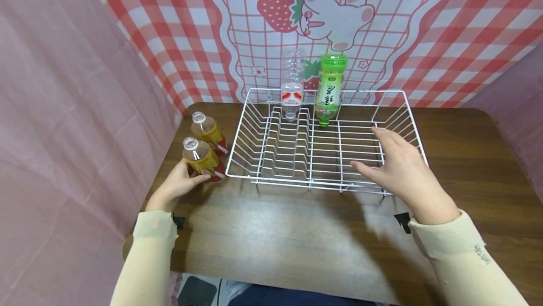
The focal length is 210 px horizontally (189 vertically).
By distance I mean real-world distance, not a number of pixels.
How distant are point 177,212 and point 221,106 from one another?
0.438 meters

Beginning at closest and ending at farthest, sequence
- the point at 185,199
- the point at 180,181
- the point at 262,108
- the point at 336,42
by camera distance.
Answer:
the point at 180,181
the point at 336,42
the point at 185,199
the point at 262,108

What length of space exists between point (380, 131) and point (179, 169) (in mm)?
446

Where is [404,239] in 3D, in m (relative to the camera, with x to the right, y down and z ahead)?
(0.318, 0.221, 0.474)

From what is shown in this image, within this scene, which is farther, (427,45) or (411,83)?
(411,83)

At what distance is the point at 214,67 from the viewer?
0.627m

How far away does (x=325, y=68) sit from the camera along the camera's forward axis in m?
0.522

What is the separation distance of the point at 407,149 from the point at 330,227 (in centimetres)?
27.4

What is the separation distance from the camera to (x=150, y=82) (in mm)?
557

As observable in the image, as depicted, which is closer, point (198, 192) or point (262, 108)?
point (198, 192)

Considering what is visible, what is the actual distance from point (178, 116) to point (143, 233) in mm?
458

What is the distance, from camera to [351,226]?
0.501m

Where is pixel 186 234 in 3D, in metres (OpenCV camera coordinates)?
(-0.201, 0.226, 0.516)

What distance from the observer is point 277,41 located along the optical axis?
1.693 ft

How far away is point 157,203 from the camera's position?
0.442m

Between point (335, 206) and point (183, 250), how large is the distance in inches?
15.48

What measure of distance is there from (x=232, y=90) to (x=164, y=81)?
0.209 m

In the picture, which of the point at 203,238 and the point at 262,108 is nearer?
the point at 203,238

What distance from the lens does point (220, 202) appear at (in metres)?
0.558

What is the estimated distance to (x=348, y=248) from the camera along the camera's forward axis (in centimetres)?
47.7

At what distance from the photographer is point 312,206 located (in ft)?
1.750

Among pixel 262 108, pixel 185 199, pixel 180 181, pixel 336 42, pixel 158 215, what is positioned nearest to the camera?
pixel 158 215

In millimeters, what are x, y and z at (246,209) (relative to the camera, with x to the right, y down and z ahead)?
(-54, 165, 542)
